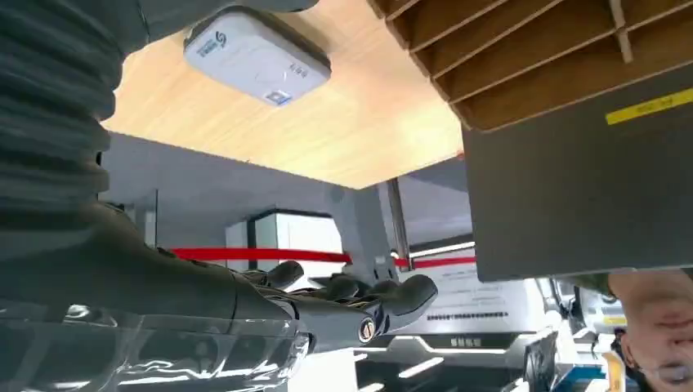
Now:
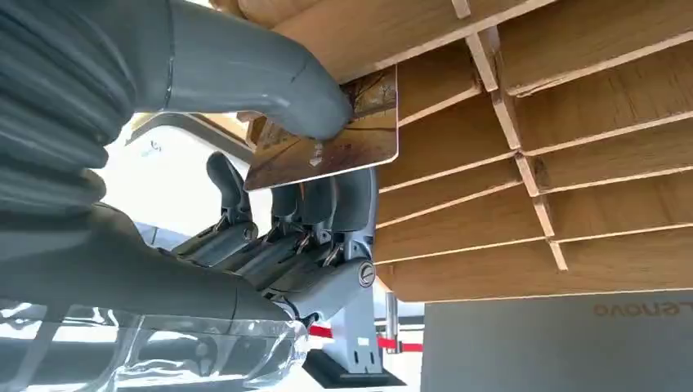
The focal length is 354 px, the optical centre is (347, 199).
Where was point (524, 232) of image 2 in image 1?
[599, 31]
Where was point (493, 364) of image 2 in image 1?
[543, 199]
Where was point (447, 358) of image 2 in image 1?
[500, 205]
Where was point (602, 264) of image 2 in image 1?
[665, 49]
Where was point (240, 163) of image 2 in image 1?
hidden
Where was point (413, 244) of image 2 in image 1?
[493, 72]
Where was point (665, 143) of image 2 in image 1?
out of view
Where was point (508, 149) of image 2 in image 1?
out of view
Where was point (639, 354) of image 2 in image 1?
[671, 162]
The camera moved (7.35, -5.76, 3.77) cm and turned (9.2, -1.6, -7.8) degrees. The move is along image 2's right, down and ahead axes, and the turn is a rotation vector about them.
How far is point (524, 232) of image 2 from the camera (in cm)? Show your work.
Match in image 1: (599, 31)
Lens distortion: small
Corrected for the turn = (599, 31) rotated by (-9.2, 1.6, 7.8) degrees = (616, 128)
Shift in y = 128 - 232 = -104 px
Pixels from centre = 128 - 199 = -71 px
Depth = (focal length · move down - pixels from centre · move ahead) / shift = (354 · (-5.76) - (-71) · 3.77) / (-104) = (-2039.04 - (-267.67)) / (-104) = -1771.37 / (-104) = 17.0 cm
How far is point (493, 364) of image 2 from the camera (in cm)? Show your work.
Match in image 1: (543, 199)
Lens distortion: small
Corrected for the turn = (543, 199) rotated by (-9.2, 1.6, 7.8) degrees = (554, 285)
Shift in y = 285 - 364 = -79 px
Pixels from centre = 285 - 199 = 86 px
Depth = (focal length · move down - pixels from centre · move ahead) / shift = (354 · (-5.76) - 86 · 3.77) / (-79) = (-2039.04 - 324.22) / (-79) = -2363.26 / (-79) = 29.9 cm
